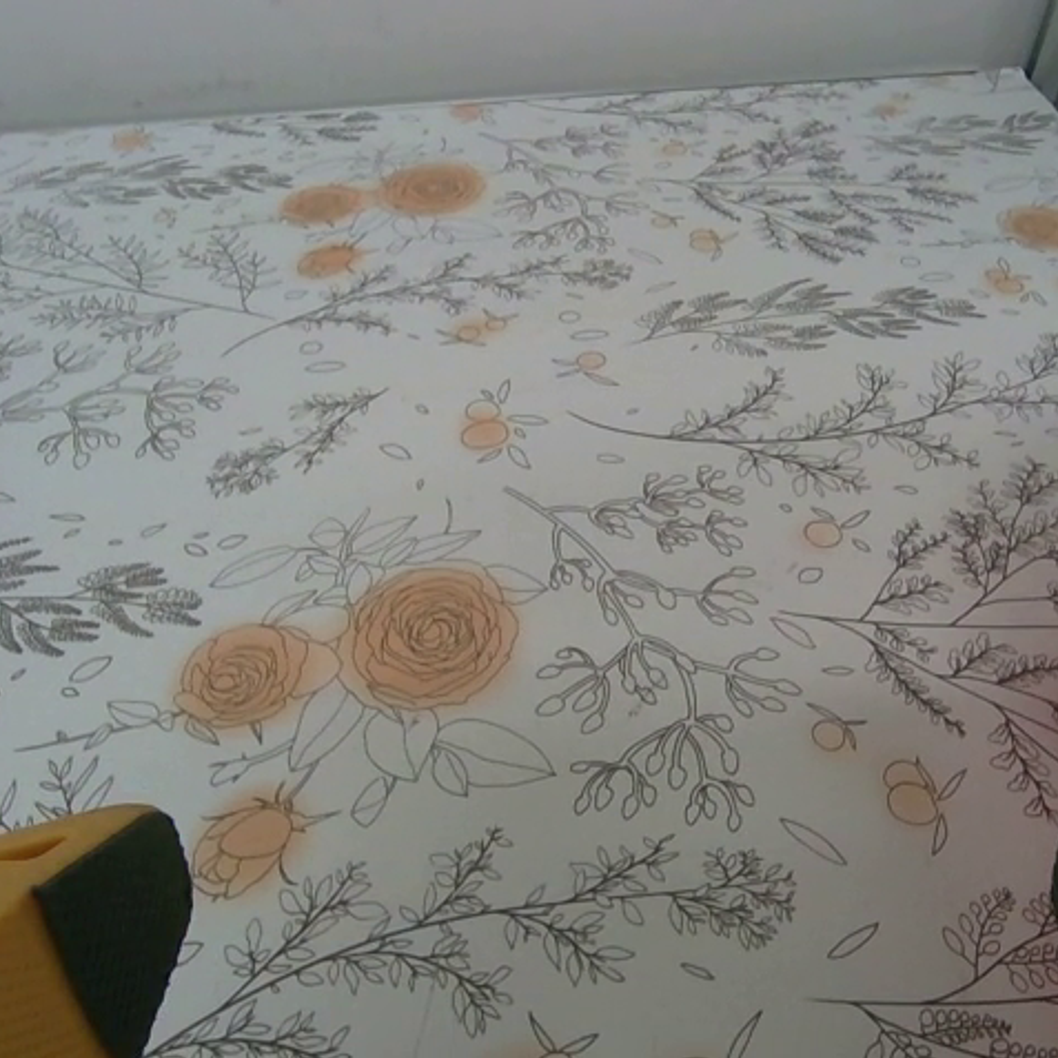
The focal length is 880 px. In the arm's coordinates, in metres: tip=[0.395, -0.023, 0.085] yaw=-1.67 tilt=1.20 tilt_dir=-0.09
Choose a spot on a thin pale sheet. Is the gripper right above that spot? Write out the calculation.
Thin pale sheet: pixel (548, 515)
Going straight down, the gripper lands at: (631, 1019)
Gap right in the image ~ -0.019 m
Gap up in the image ~ 0.115 m
Image right, in the arm's axes = (cos(yaw), sin(yaw)) = (cos(-1.67), sin(-1.67)) = (-0.099, -0.995)
Image up, in the arm's axes = (-sin(yaw), cos(yaw)) = (0.995, -0.099)
Move = gap right * image right + gap up * image up = -0.019 * (-0.099, -0.995) + 0.115 * (0.995, -0.099) = (0.116, 0.008) m
New position = tip + move = (0.395, -0.023) + (0.116, 0.008) = (0.511, -0.015) m
Length of the move = sqrt(0.116**2 + 0.008**2) = 0.116 m
Lined up (within 0.02 m)? 0.116 >= 0.02, so no
